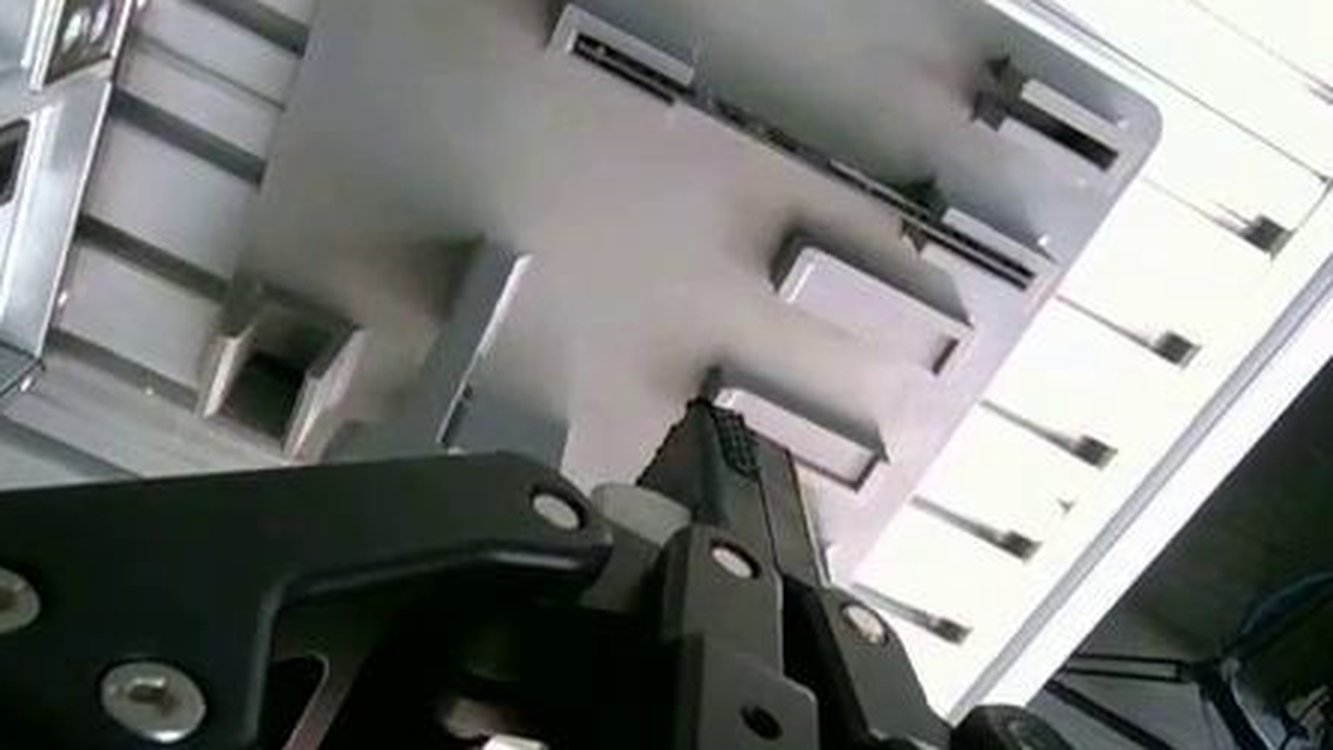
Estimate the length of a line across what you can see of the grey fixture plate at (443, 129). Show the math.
True span ≈ 21.2 cm
Edge pixels: (305, 63), (1052, 285)
Span in the image = √((1052 − 305)² + (285 − 63)²) = 779 px
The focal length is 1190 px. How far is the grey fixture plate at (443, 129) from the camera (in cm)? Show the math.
Depth = focal length × true span ÷ span in the image = 1190 × 21.2 ÷ 779 = 32.4 cm
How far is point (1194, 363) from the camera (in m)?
0.360
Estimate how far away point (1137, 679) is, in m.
1.327
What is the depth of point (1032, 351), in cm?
35.9
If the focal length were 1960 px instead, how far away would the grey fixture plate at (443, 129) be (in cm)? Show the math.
Depth = focal length × true span ÷ span in the image = 1960 × 21.2 ÷ 779 = 53.3 cm
